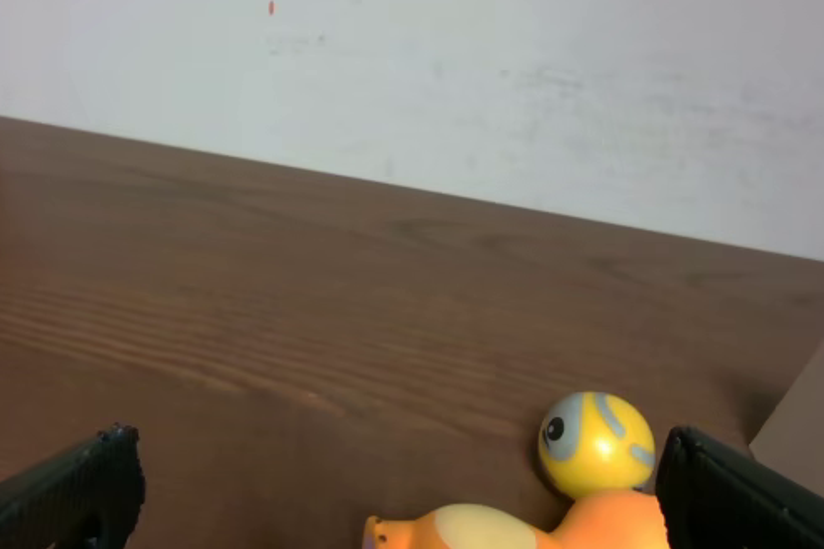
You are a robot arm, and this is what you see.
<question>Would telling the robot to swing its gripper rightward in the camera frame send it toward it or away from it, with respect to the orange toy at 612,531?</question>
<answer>Toward it</answer>
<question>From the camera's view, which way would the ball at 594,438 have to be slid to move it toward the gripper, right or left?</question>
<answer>Left</answer>
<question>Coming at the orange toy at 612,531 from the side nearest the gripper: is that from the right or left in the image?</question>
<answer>Left</answer>
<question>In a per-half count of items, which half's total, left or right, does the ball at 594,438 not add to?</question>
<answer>Left</answer>
